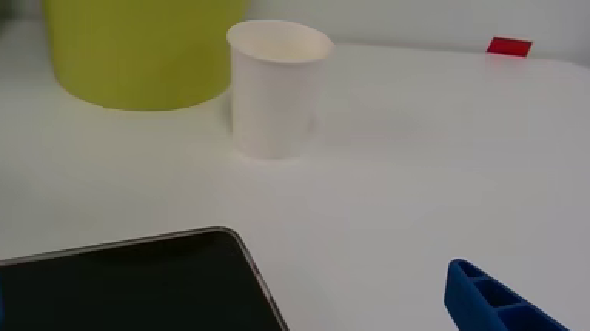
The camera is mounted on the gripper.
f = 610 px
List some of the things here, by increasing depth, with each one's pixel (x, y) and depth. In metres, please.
1. white paper cup: [276, 66]; 0.381 m
2. red tape piece: [502, 46]; 0.642 m

